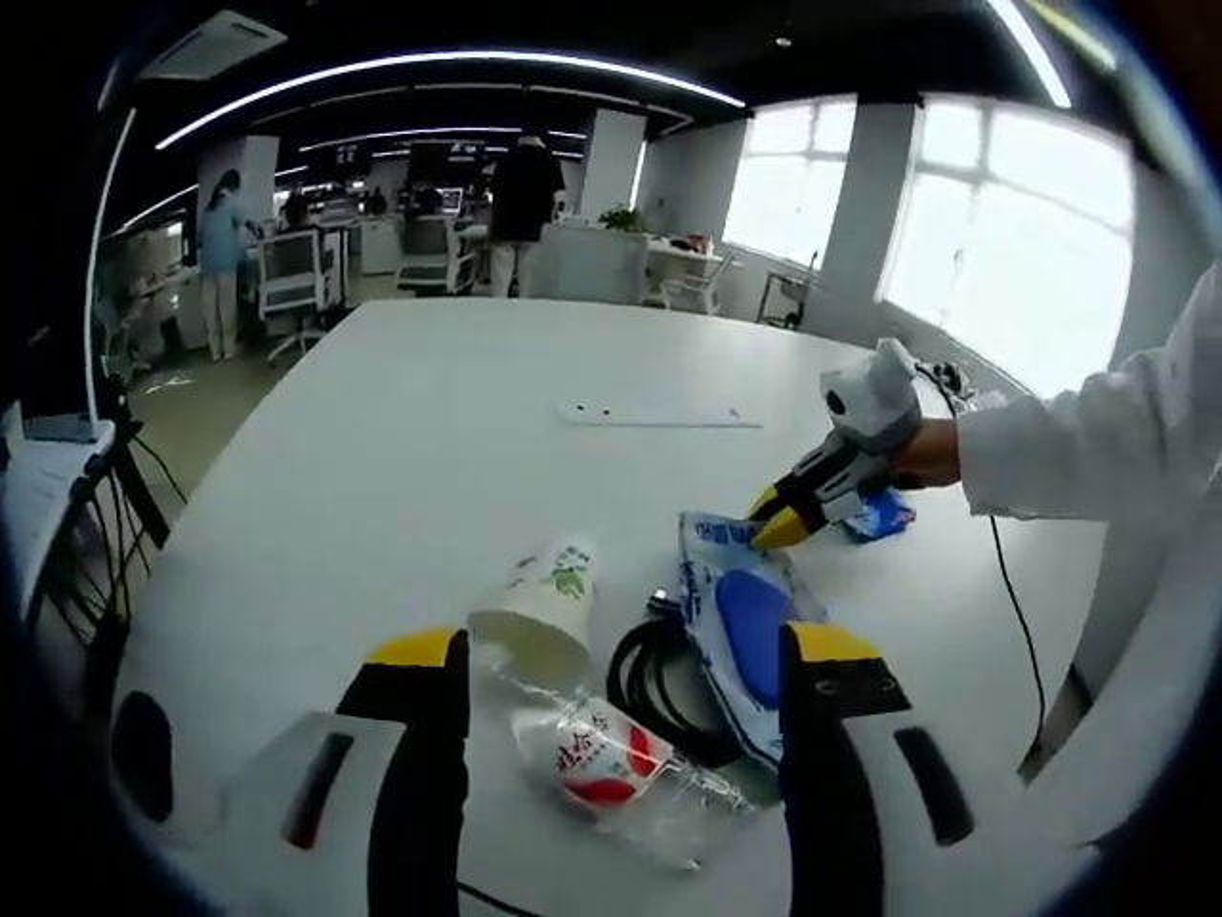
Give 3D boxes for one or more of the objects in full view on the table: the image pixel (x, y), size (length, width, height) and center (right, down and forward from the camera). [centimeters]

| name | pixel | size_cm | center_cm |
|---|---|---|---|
| white paper cup | [543, 610] | [8.9, 6.4, 6.5] | [-3.2, 9.7, 23.1] |

